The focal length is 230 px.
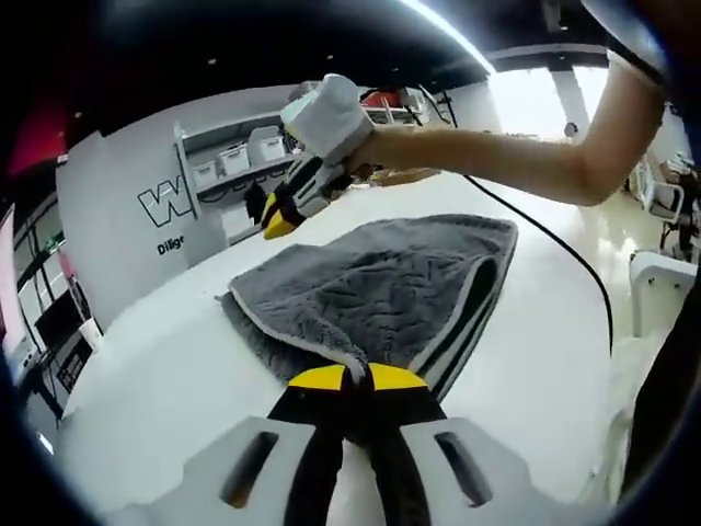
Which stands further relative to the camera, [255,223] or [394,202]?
[255,223]

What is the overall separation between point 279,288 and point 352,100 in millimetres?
223

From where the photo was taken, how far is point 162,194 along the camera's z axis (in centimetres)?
183.8

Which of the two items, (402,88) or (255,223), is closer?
(255,223)

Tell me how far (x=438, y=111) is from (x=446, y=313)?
197.6cm

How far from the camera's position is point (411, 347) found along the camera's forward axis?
0.445 ft

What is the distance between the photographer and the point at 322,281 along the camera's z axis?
0.259m

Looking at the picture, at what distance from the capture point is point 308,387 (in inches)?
3.37

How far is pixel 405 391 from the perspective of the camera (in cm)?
8.1

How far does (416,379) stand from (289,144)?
10.870 ft

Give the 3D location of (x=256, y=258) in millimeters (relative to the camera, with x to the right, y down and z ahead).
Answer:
(-256, -13, 572)

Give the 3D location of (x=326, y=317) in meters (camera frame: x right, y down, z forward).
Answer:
(-0.023, 0.044, 0.185)

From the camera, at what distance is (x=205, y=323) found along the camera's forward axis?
288 mm

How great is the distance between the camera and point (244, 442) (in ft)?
0.152

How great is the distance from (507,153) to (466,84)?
19.595ft

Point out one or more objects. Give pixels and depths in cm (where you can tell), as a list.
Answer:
- black cable (563, 244)
- grey towel (378, 290): 19.7 cm
- white table (164, 373)

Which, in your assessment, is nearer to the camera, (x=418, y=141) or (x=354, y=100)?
(x=354, y=100)

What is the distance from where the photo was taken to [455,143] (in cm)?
19.3
